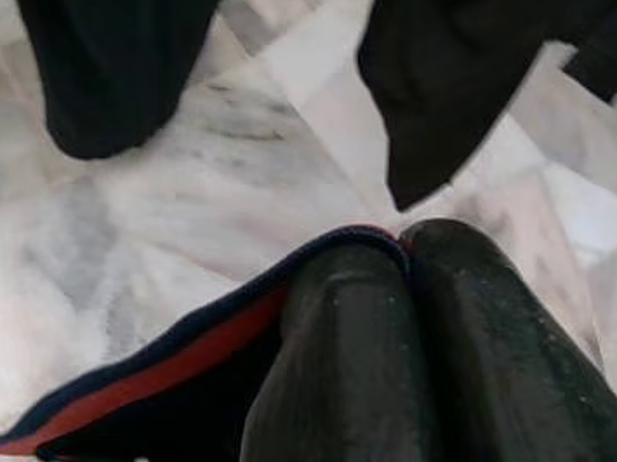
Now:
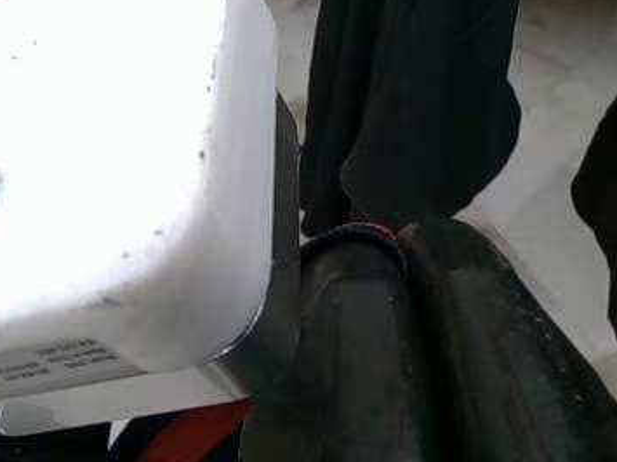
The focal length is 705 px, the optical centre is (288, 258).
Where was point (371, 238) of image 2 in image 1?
on the gripper
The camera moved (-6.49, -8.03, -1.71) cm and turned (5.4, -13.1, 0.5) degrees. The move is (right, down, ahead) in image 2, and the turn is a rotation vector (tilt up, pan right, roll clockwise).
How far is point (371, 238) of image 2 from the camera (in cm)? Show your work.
In image 1: it moves with the camera, so can't triangulate
Depth ≈ 7.9 cm
